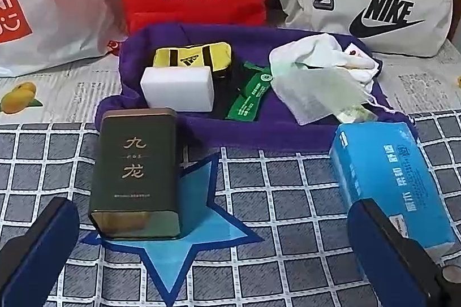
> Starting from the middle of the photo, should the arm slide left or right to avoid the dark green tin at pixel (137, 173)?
right
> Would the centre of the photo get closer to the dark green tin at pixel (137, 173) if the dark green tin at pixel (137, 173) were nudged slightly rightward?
yes
